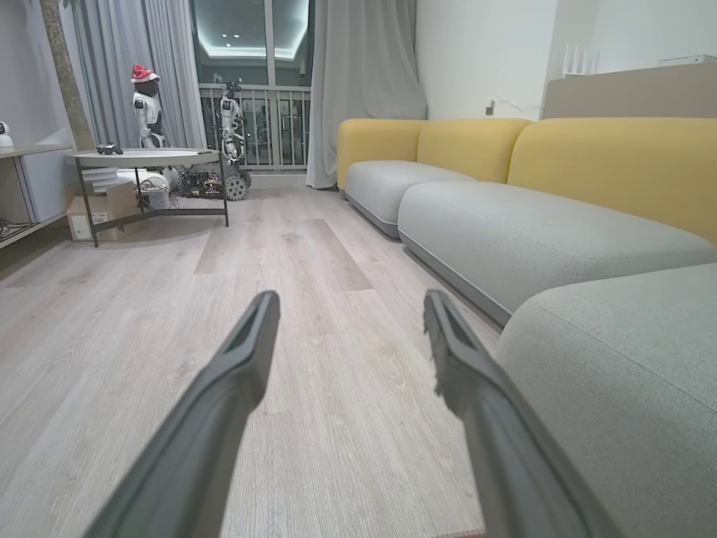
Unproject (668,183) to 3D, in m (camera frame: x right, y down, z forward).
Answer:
(1.007, -0.278, 1.141)

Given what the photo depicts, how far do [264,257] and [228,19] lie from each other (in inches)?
114.10

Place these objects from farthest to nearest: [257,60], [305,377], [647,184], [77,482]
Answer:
[257,60]
[647,184]
[305,377]
[77,482]

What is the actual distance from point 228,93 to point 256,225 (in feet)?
4.628

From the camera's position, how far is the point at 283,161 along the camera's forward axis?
3.853 metres

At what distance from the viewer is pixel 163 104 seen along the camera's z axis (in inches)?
123.15

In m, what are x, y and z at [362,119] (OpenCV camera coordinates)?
(0.030, -1.212, 2.923)

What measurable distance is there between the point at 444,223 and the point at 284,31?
10.443 feet

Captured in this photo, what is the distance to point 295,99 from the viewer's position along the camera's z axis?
3.699 meters

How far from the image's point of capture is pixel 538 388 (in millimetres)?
600

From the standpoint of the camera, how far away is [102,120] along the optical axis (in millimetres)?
2896

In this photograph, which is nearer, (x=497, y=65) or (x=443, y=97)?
(x=497, y=65)

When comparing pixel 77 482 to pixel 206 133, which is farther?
pixel 206 133

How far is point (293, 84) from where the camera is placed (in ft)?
12.010

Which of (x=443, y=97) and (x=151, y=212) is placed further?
(x=443, y=97)

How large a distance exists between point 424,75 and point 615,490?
12.025 ft

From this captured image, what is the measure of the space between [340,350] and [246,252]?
0.993 metres

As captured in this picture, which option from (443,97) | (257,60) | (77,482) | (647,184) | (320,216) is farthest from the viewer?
(257,60)

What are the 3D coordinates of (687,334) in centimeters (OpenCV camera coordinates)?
(44.6, 8.9, 48.1)

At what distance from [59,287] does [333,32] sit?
3035 millimetres

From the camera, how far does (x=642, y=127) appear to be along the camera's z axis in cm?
124.6

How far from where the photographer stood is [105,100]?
287.6 centimetres

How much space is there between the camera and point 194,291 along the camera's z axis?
143.8 centimetres
